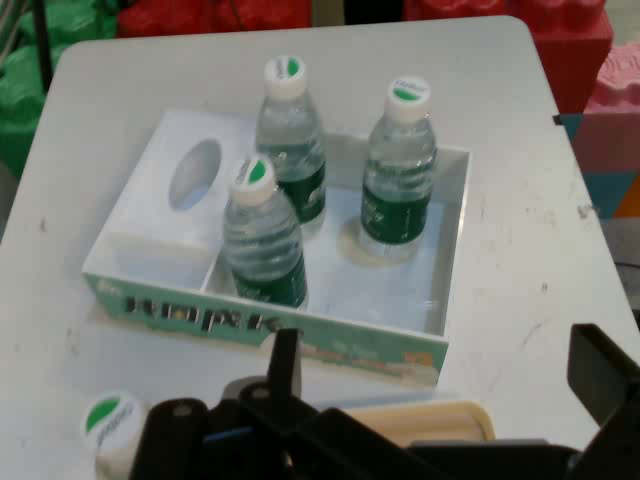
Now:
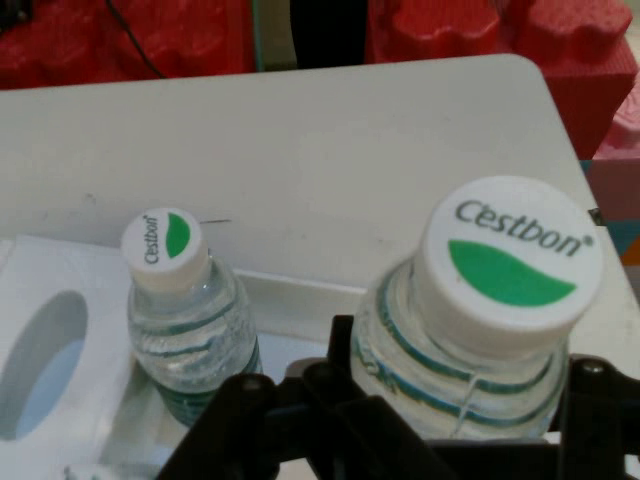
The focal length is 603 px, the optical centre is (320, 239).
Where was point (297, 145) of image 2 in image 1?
[348, 74]
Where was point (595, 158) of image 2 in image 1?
[585, 112]
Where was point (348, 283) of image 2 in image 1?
hidden
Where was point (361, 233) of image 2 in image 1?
hidden
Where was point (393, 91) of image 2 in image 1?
[418, 39]
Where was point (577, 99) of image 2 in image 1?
[566, 60]
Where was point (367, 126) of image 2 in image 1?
[398, 62]
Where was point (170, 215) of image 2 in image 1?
[288, 58]
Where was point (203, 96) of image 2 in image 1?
[282, 42]
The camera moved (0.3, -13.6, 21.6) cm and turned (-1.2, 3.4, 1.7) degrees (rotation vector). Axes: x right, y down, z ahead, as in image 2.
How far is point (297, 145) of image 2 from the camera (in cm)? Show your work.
Match in image 1: (348, 74)
Lens distortion: small
Without the rotation = (348, 74) rotated by (1.2, -3.4, -1.7) degrees = (307, 60)
Parallax in y = 60 − 145 = -85 px
Pixels from centre = 60 − 239 = -179 px
Depth = (focal length × move down − pixels from centre × move ahead) ÷ parallax = (603 × (-13.6) − (-179) × 21.6) ÷ (-85) = (-8200.8 − (-3866.4)) ÷ (-85) = -4334.4 ÷ (-85) = 51.0 cm
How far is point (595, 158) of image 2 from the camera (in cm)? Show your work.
Match in image 1: (585, 112)
Lens distortion: small
Without the rotation = (585, 112) rotated by (1.2, -3.4, -1.7) degrees = (541, 95)
Parallax in y = 95 − 158 = -63 px
Pixels from centre = 95 − 239 = -144 px
Depth = (focal length × move down − pixels from centre × move ahead) ÷ parallax = (603 × (-13.6) − (-144) × 21.6) ÷ (-63) = (-8200.8 − (-3110.4)) ÷ (-63) = -5090.4 ÷ (-63) = 80.8 cm
